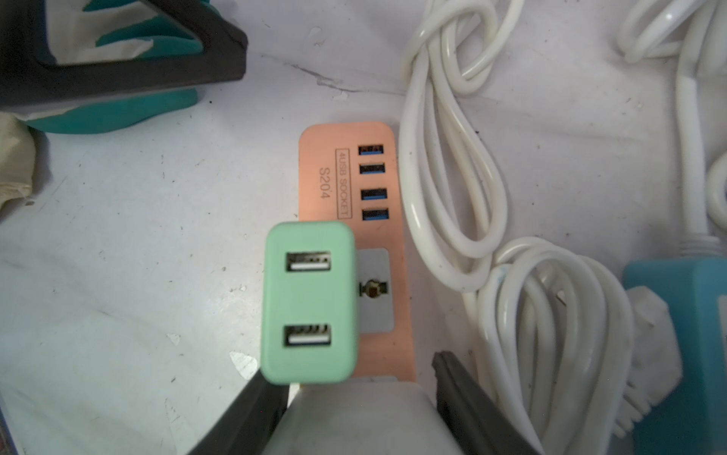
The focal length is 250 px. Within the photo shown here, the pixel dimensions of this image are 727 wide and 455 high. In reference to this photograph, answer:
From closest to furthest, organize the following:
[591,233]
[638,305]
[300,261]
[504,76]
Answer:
1. [300,261]
2. [638,305]
3. [591,233]
4. [504,76]

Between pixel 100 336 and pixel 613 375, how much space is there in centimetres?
25.9

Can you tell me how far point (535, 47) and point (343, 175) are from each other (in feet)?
0.501

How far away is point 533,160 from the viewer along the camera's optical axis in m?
0.151

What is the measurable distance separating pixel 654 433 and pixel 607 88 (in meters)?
0.169

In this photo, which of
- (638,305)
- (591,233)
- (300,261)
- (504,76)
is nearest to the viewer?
(300,261)

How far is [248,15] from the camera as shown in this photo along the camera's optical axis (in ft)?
0.629

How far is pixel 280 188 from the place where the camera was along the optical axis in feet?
0.528

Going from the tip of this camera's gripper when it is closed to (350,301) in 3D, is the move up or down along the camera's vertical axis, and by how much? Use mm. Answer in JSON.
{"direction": "up", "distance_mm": 29}

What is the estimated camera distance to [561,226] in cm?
14.2

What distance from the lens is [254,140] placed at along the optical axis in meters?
0.169

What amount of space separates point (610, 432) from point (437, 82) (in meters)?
0.166

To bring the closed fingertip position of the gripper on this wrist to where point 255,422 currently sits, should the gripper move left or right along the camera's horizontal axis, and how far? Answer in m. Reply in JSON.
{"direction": "left", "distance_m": 0.030}

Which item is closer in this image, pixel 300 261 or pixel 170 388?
pixel 300 261

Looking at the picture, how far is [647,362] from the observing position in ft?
0.334

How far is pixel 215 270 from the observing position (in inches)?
6.09

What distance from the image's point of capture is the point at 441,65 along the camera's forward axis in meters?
0.150

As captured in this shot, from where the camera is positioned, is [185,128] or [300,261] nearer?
[300,261]

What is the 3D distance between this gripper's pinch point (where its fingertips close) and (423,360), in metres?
0.054

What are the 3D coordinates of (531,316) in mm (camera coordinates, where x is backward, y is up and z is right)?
(-121, -41, 82)

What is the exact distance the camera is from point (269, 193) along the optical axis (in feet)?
0.528

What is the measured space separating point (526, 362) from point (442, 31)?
0.168 m

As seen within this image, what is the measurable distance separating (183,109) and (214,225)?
0.085 m

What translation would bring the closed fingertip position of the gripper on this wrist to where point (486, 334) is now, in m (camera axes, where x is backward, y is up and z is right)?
(-0.018, 0.004, 0.056)

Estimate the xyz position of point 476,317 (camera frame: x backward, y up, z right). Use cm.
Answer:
(-12.1, -4.2, 5.6)

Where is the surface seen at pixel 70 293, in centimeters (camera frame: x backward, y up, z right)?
(-16.0, -4.2, -18.2)

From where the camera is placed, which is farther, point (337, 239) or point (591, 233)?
point (591, 233)
